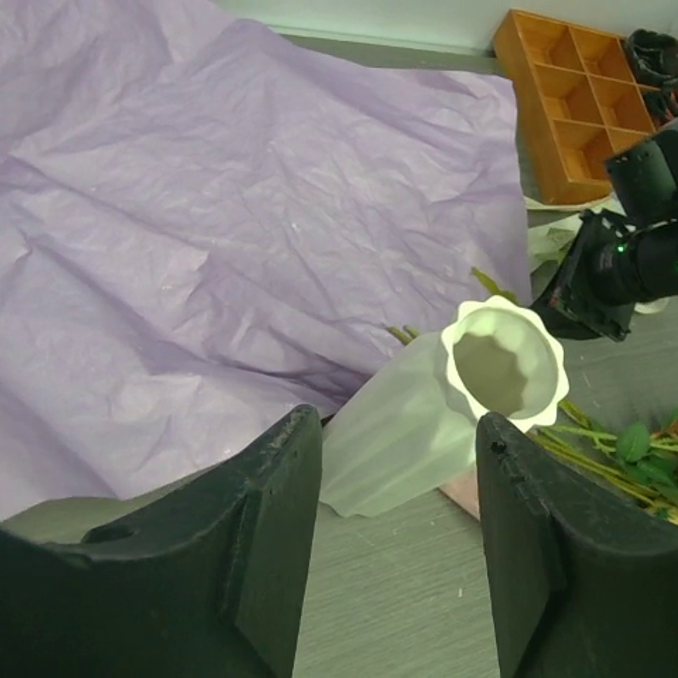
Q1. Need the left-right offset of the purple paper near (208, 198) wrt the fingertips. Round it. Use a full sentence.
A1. The left/right gap between the gripper fingers and the purple paper measures 7 inches left.

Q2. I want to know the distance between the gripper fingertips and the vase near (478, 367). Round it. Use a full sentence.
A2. The gap from the gripper tips to the vase near (478, 367) is around 7 inches.

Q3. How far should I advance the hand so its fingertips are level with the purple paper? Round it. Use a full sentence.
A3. To be level with the purple paper, the gripper must still advance 14 inches.

